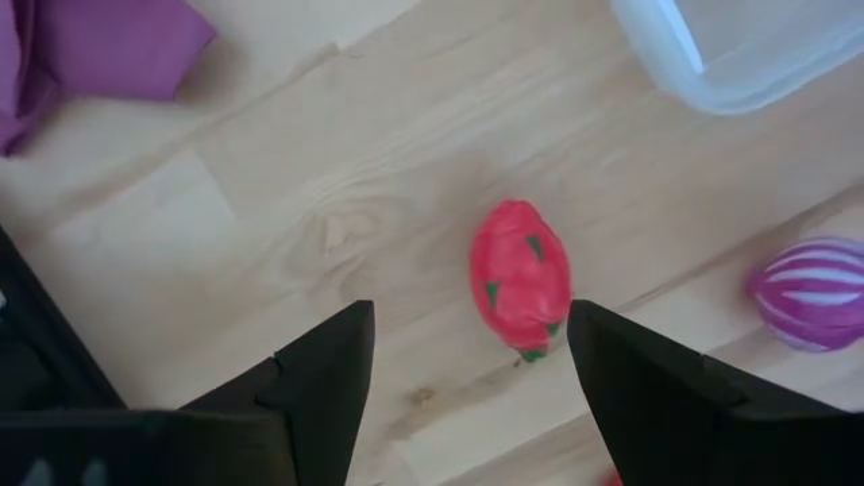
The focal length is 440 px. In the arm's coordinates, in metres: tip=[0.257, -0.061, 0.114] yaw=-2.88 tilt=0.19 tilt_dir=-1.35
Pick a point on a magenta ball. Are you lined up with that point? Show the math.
Magenta ball: pixel (805, 289)
Where the gripper would land: (453, 245)
Gap right in the image ≈ 0.155 m
Gap up in the image ≈ -0.013 m
Image right, in the arm's axes = (cos(yaw), sin(yaw)) = (cos(-2.88), sin(-2.88)) = (-0.966, -0.259)
Image up, in the arm's axes = (-sin(yaw), cos(yaw)) = (0.259, -0.966)
Move = gap right × image right + gap up × image up = 0.155 × (-0.966, -0.259) + (-0.013) × (0.259, -0.966) = (-0.153, -0.028) m
Goal = tip + move = (0.257, -0.061) + (-0.153, -0.028) = (0.104, -0.089) m
Distance to move = √((-0.153)² + (-0.028)²) = 0.156 m
Lined up (within 0.02 m)? 0.156 ≥ 0.02, so no
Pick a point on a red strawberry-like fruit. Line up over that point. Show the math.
Red strawberry-like fruit: pixel (520, 265)
Where the gripper would land: (453, 245)
Gap right in the image ≈ 0.027 m
Gap up in the image ≈ -0.001 m
Image right, in the arm's axes = (cos(yaw), sin(yaw)) = (cos(-2.88), sin(-2.88)) = (-0.966, -0.259)
Image up, in the arm's axes = (-sin(yaw), cos(yaw)) = (0.259, -0.966)
Move = gap right × image right + gap up × image up = 0.027 × (-0.966, -0.259) + (-0.001) × (0.259, -0.966) = (-0.026, -0.006) m
Goal = tip + move = (0.257, -0.061) + (-0.026, -0.006) = (0.231, -0.067) m
Distance to move = √((-0.026)² + (-0.006)²) = 0.027 m
Already lined up (within 0.02 m)? 0.027 ≥ 0.02, so no
